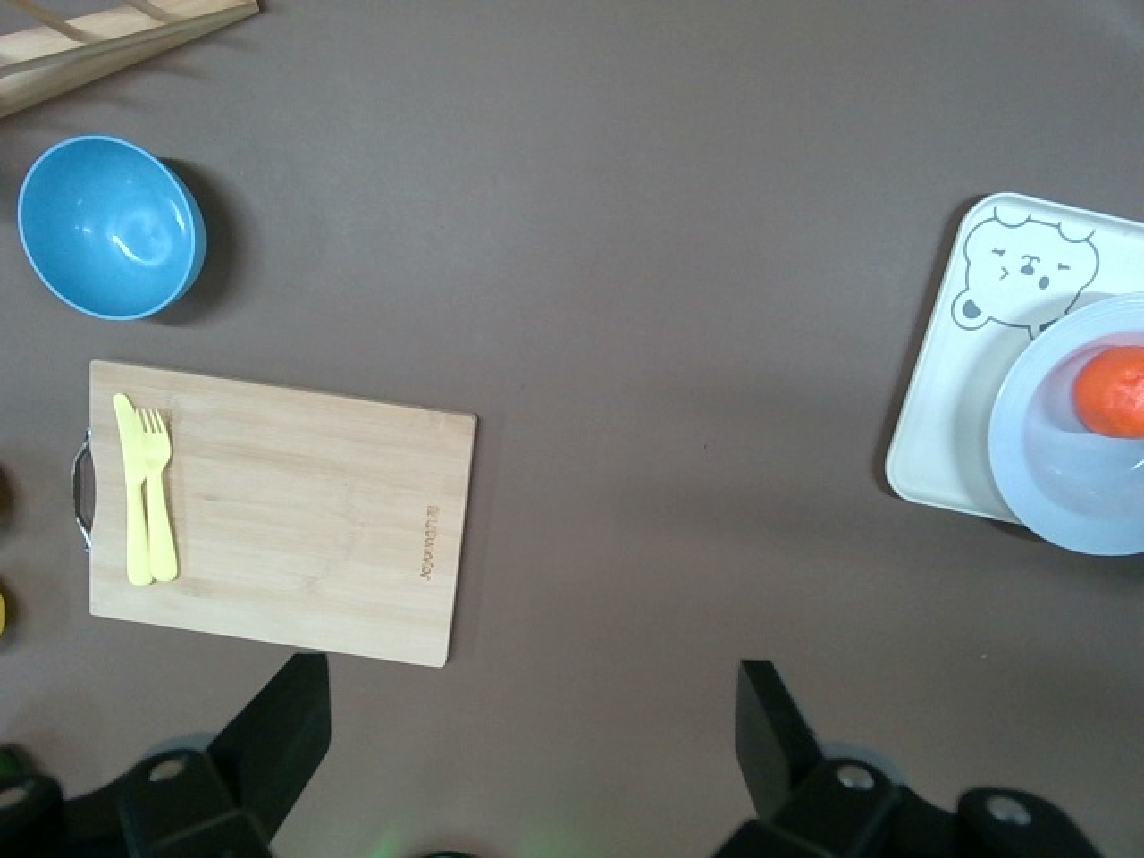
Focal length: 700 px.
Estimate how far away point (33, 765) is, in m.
0.68
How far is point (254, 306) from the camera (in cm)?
58.5
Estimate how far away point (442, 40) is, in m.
0.54
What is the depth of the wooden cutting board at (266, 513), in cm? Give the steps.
Actual size ~ 32.4 cm
Edge pixels: (97, 488), (460, 542)
Apparent size = sqrt((460 - 97)**2 + (542 - 488)**2) = 367 px
Depth = focal length * actual size / apparent size = 700 * 32.4 / 367 = 61.8 cm
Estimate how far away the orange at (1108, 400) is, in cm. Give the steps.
Actual size ~ 6.9 cm
Edge pixels: (1108, 349), (1108, 435)
Apparent size = 435 - 349 = 86 px
Depth = focal length * actual size / apparent size = 700 * 6.9 / 86 = 56.2 cm
